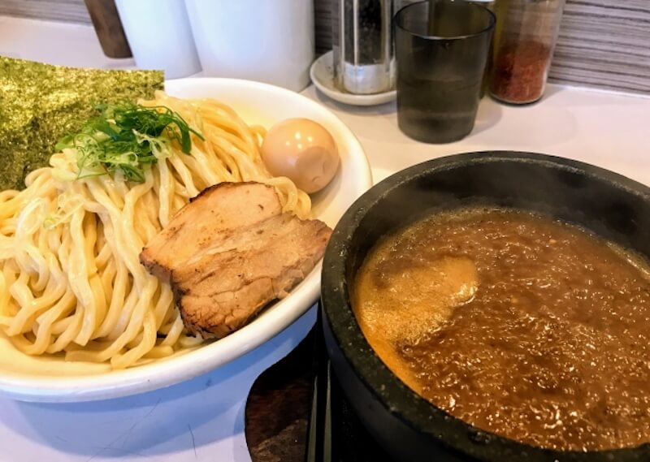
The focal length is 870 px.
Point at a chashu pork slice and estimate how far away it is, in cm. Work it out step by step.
Position in the image: (246, 274)
Endpoints: (181, 314), (326, 225)
Apparent size = √((326 - 181)² + (314 - 225)²) = 170 px
Real size ≈ 8.8 cm
Distance = focal length · real size / apparent size = 870 · 8.8 / 170 = 45.0 cm
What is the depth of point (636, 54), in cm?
61.2
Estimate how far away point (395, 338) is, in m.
0.36
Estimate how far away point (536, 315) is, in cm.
36.8
